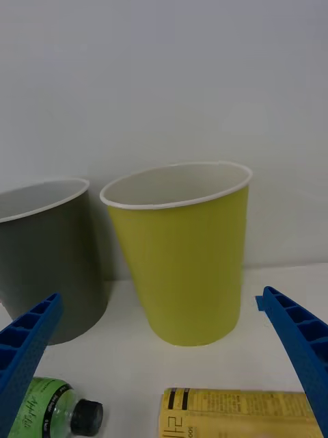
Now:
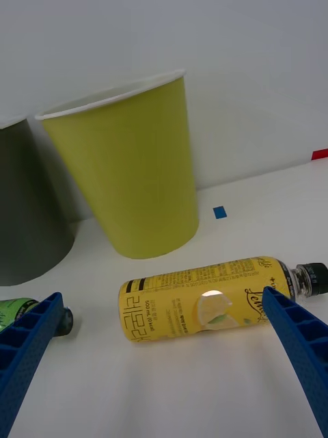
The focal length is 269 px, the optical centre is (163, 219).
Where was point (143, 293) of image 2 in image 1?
[186, 416]
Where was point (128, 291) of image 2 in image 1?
[170, 406]
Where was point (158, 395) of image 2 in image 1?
out of view
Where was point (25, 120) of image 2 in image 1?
[86, 190]
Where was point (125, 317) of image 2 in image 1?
out of view
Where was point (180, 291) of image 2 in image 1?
[228, 424]
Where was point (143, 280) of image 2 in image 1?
[186, 393]
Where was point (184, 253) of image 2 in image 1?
[223, 348]
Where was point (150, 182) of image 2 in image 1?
[202, 277]
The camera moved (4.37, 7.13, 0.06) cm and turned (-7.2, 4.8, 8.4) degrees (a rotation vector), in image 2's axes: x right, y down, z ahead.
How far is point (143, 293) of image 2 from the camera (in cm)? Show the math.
In image 1: (186, 416)
Lens distortion: small
Without the rotation = (186, 416) rotated by (7.2, -4.8, -8.4) degrees = (186, 364)
Disparity in y = 364 - 293 = 71 px
Pixels from centre = 364 - 219 = 145 px
Depth = (focal length * move down - pixels from centre * move ahead) / disparity = (269 * 7.13 - 145 * 0.06) / 71 = (1917.97 - 8.7) / 71 = 1909.27 / 71 = 26.9 cm
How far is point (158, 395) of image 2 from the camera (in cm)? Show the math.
In image 1: out of view, so can't triangulate
Depth by eye ≈ 24.1 cm
